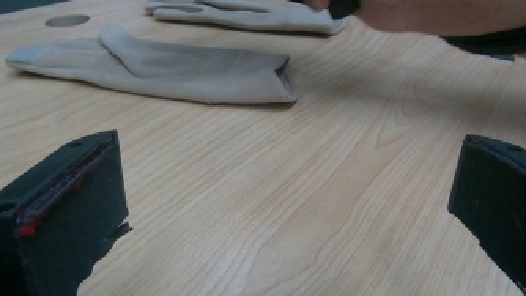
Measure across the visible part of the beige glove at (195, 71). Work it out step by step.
True size ≈ 22.5 cm
Endpoints: (36, 44), (295, 89)
Size in pixels = √((295 - 36)² + (89 - 44)²) = 263 px
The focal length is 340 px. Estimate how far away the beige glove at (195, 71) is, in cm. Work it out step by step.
Depth = focal length · true size / size in pixels = 340 · 22.5 / 263 = 29.1 cm
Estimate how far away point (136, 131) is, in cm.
22.6
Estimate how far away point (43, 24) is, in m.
0.400
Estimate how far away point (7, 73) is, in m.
0.294
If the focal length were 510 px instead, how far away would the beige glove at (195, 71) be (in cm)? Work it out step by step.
Depth = focal length · true size / size in pixels = 510 · 22.5 / 263 = 43.6 cm
